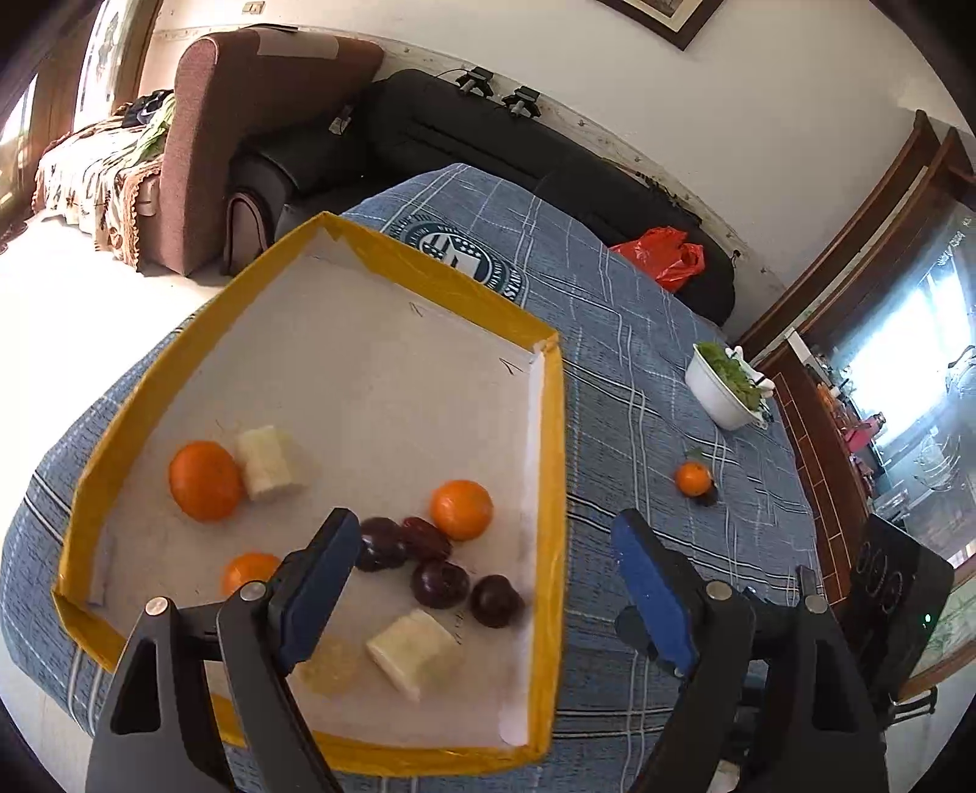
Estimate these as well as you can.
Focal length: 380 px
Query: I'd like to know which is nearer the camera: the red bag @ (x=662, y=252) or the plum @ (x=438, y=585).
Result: The plum.
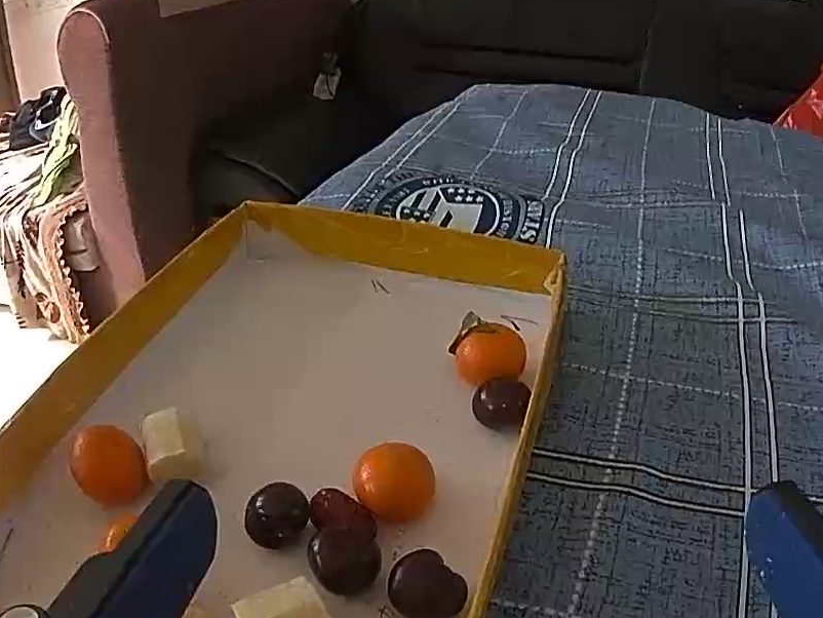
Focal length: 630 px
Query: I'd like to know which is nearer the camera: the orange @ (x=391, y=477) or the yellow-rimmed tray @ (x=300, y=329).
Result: The orange.
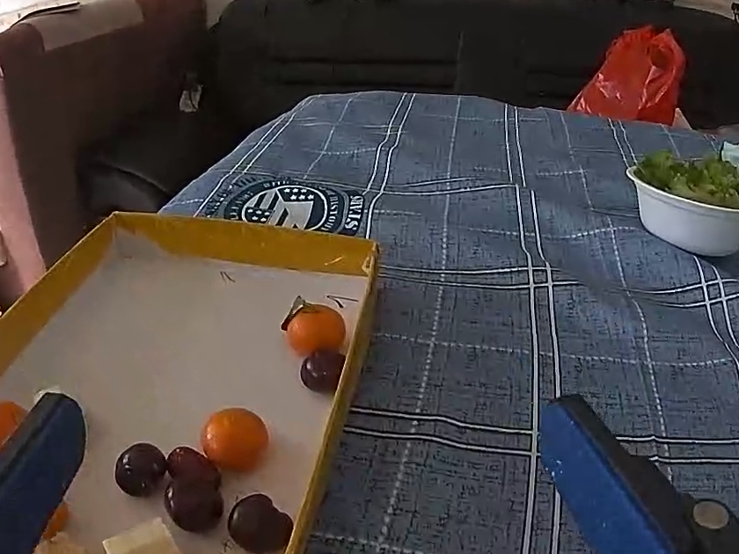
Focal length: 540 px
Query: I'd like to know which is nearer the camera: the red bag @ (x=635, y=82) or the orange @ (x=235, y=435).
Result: The orange.
